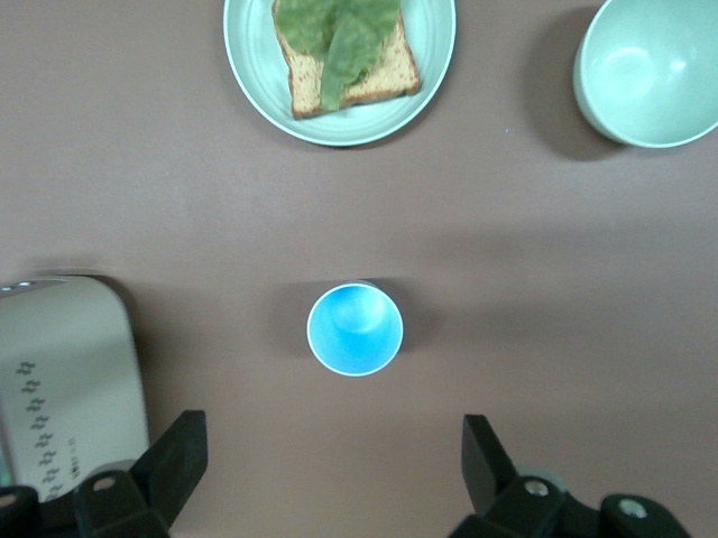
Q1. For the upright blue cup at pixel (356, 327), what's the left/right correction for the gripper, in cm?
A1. Right by 0.4 cm.

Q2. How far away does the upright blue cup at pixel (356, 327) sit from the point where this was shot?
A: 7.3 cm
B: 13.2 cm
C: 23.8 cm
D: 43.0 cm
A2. D: 43.0 cm

